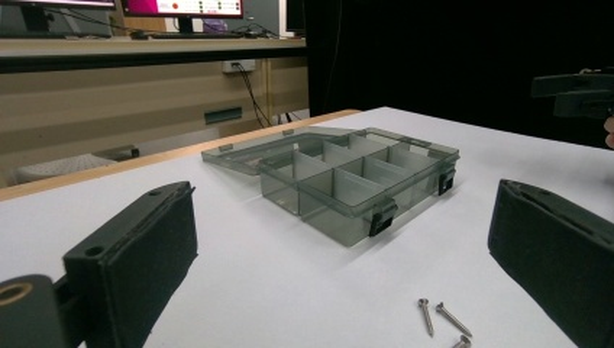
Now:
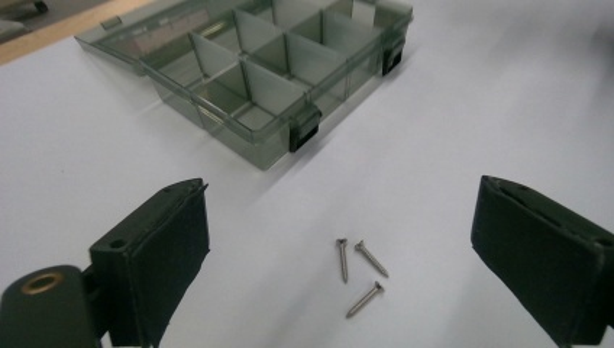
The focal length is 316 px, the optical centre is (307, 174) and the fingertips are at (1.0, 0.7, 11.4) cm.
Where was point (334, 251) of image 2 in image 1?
[417, 310]
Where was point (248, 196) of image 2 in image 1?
[335, 264]
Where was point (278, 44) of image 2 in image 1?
[358, 163]
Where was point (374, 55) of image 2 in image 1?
[432, 178]
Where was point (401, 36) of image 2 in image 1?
[452, 167]
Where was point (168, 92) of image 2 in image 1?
[274, 185]
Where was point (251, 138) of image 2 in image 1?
[347, 212]
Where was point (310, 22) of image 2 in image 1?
[380, 153]
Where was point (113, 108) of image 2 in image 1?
[224, 196]
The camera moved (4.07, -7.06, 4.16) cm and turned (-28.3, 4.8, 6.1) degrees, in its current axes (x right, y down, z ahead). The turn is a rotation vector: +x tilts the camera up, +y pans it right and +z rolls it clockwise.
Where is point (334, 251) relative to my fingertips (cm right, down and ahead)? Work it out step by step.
In image 1: (417, 310)
Lens distortion: small
Corrected for the turn = (417, 310) rotated by (28.3, -4.8, -6.1) degrees = (386, 136)
Parallax in y = 136 - 251 = -115 px
Pixels from centre = 136 - 174 = -38 px
Depth = (focal length × move down - pixels from centre × move ahead) / parallax = (316 × (-7.06) - (-38) × 4.16) / (-115) = (-2230.96 - (-158.08)) / (-115) = -2072.88 / (-115) = 18.0 cm
Right of the camera = (x - centre x) × depth / focal length = (334 - 307) × 18.0 / 316 = 1.5 cm
Down from the camera = (y - centre y) × depth / focal length = (251 - 174) × 18.0 / 316 = 4.4 cm
Offset = (right, down, depth) - fingertips = (1.5, 4.4, 18.0) - (1.0, 0.7, 11.4) = (0.5, 3.7, 6.6) cm
Would closing now pinch that exact spot? no
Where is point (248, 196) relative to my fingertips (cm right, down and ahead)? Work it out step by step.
In image 1: (335, 264)
Lens distortion: small
Corrected for the turn = (335, 264) rotated by (28.3, -4.8, -6.1) degrees = (309, 103)
Parallax in y = 103 - 196 = -93 px
Pixels from centre = 103 - 174 = -71 px
Depth = (focal length × move down - pixels from centre × move ahead) / parallax = (316 × (-7.06) - (-71) × 4.16) / (-93) = (-2230.96 - (-295.36)) / (-93) = -1935.6 / (-93) = 20.8 cm
Right of the camera = (x - centre x) × depth / focal length = (248 - 307) × 20.8 / 316 = -3.9 cm
Down from the camera = (y - centre y) × depth / focal length = (196 - 174) × 20.8 / 316 = 1.4 cm
Offset = (right, down, depth) - fingertips = (-3.9, 1.4, 20.8) - (1.0, 0.7, 11.4) = (-4.9, 0.7, 9.4) cm
Would closing now pinch that exact spot? no
